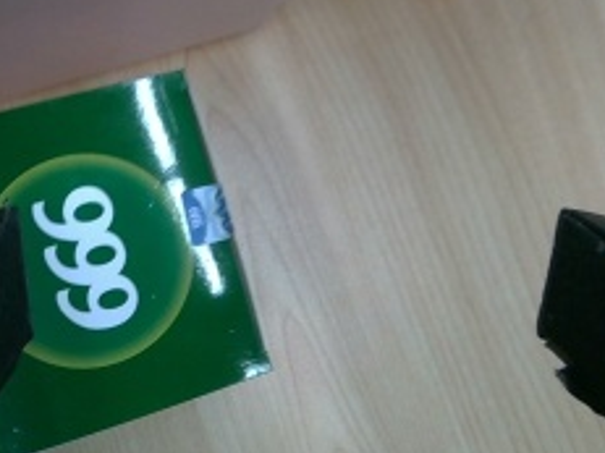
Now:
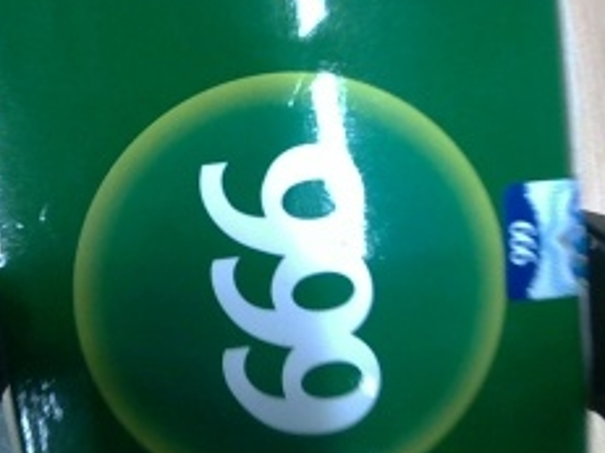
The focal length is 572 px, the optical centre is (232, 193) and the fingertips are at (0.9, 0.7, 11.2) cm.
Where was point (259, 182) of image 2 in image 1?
[61, 207]
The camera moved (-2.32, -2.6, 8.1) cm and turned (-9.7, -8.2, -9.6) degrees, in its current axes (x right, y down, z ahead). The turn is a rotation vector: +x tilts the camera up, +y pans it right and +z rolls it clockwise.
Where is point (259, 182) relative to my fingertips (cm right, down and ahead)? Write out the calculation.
Same point in image 1: (61, 207)
Lens distortion: small
With the camera's turn undone = (61, 207) rotated by (9.7, 8.2, 9.6) degrees = (153, 89)
Parallax in x = 153 - 259 = -106 px
Pixels from centre = 153 - 232 = -79 px
Depth = (focal length * move right - pixels from centre * move ahead) / parallax = (572 * (-2.32) - (-79) * 8.1) / (-106) = (-1327.04 - (-639.9)) / (-106) = -687.14 / (-106) = 6.5 cm
Right of the camera = (x - centre x) * depth / focal length = (259 - 232) * 6.5 / 572 = 0.3 cm
Down from the camera = (y - centre y) * depth / focal length = (182 - 193) * 6.5 / 572 = -0.1 cm
Offset = (right, down, depth) - fingertips = (0.3, -0.1, 6.5) - (0.9, 0.7, 11.2) = (-0.6, -0.8, -4.7) cm
Is that point where the fingertips would close? no
